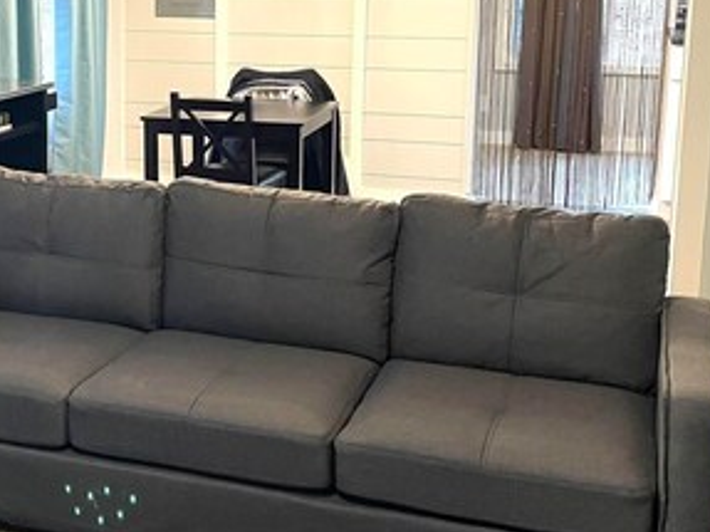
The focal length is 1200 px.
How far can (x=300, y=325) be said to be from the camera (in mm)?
3233

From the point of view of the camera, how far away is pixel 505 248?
313 cm

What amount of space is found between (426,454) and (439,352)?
21.7 inches

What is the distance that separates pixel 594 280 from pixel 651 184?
13.4 ft

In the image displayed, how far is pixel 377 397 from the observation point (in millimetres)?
2928

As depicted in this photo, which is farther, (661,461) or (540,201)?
(540,201)

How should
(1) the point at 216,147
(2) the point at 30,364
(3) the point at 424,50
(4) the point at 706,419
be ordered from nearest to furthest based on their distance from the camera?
(4) the point at 706,419, (2) the point at 30,364, (1) the point at 216,147, (3) the point at 424,50

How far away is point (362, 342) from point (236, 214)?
49cm

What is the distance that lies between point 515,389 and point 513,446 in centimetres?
35

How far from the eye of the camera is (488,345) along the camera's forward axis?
3.14 metres

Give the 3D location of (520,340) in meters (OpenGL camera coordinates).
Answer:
(0.41, -0.18, -3.12)

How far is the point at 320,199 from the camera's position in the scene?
10.8 feet

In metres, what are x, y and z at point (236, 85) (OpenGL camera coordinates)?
(-0.61, 0.93, -6.13)

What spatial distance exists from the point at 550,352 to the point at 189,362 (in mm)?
905

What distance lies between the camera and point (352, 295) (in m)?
3.21

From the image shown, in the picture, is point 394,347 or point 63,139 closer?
point 394,347

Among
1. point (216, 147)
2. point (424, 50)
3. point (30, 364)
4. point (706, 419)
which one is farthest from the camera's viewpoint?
point (424, 50)

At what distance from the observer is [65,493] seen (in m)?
2.89

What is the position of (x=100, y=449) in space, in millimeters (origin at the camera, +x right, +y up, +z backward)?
(-610, -440, -2850)

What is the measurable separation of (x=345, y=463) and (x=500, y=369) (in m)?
0.61

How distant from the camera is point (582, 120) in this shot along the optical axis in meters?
6.93

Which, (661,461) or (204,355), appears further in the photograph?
(204,355)

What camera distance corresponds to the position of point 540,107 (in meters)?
6.96
